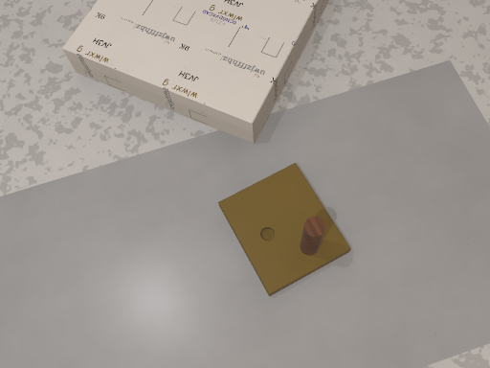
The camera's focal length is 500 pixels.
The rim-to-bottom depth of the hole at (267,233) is 4 mm.
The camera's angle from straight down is 23 deg.
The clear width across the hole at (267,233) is 10 mm.
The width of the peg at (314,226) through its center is 13 mm.
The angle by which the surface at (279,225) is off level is 0 deg.
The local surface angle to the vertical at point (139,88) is 0 deg.
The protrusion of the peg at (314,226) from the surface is 44 mm.
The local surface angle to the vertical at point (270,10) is 90 deg.
